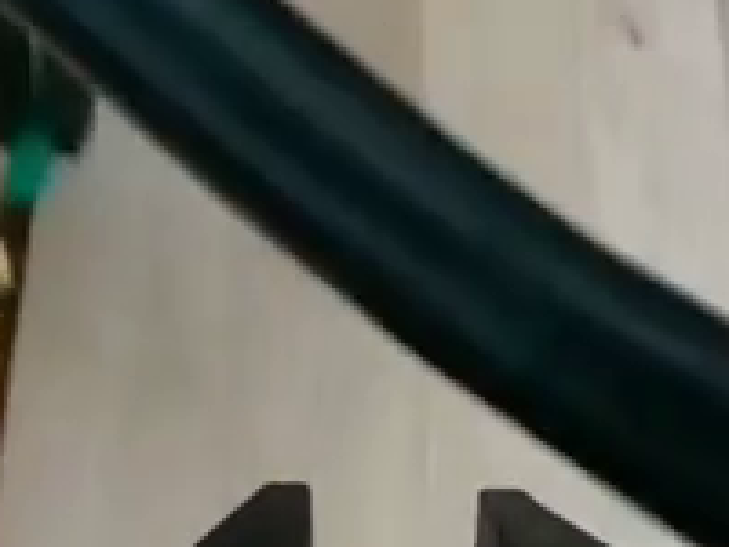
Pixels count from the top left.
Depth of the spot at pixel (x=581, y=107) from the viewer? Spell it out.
Three hundred twenty-two millimetres
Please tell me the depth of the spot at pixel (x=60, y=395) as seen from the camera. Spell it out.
Two hundred thirty-nine millimetres
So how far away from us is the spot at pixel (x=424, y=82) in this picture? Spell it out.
Three hundred seven millimetres
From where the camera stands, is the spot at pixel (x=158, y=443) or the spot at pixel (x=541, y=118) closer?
The spot at pixel (x=158, y=443)
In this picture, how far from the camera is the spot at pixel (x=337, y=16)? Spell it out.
Three hundred six millimetres
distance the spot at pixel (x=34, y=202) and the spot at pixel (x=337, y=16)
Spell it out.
Ninety-seven millimetres
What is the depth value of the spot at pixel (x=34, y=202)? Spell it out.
Two hundred fifty-three millimetres
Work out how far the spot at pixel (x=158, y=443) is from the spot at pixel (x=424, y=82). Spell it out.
One hundred twenty millimetres
